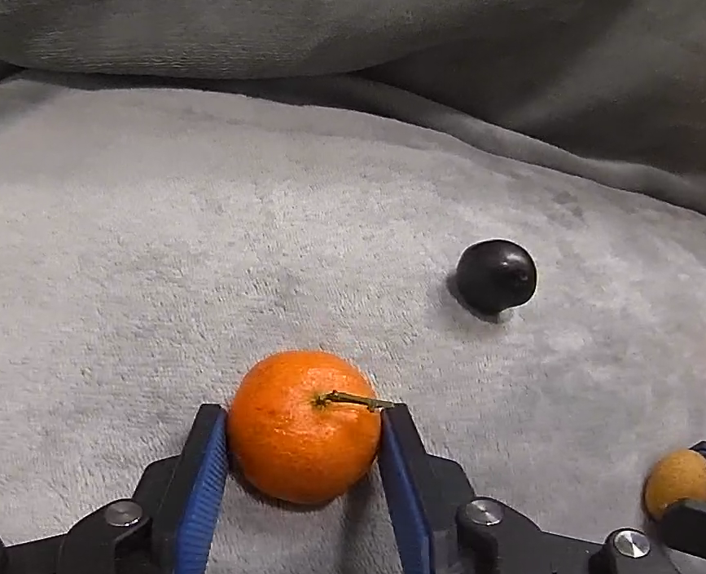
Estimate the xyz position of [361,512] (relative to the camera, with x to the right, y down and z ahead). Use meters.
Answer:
(0.003, 0.056, 0.117)

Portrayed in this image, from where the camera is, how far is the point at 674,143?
27.1 centimetres

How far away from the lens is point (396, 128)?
0.235 m

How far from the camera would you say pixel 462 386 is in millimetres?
150

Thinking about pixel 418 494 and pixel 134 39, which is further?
pixel 134 39

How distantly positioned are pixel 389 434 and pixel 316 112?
16.5 centimetres

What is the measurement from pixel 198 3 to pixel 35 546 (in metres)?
0.206

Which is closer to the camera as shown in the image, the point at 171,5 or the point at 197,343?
the point at 197,343

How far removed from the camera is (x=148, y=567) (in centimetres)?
6.6

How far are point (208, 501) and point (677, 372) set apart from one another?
0.194 metres

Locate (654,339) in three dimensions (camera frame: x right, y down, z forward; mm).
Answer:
(133, 23, 191)

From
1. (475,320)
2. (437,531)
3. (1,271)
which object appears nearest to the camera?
(437,531)

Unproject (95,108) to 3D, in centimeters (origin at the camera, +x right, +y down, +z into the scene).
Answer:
(-11.1, -7.9, 18.8)

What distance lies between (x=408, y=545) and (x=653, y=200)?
290mm

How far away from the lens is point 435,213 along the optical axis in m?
0.200

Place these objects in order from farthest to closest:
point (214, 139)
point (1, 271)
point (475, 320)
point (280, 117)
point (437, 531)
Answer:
point (280, 117), point (214, 139), point (475, 320), point (1, 271), point (437, 531)

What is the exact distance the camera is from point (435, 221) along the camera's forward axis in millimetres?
197

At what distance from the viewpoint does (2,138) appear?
16.2 centimetres

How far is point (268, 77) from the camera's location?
0.731ft

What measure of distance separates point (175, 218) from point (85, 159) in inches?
1.94

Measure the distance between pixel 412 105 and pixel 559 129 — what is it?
9.3 cm

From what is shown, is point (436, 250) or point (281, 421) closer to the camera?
point (281, 421)

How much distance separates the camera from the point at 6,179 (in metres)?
0.150
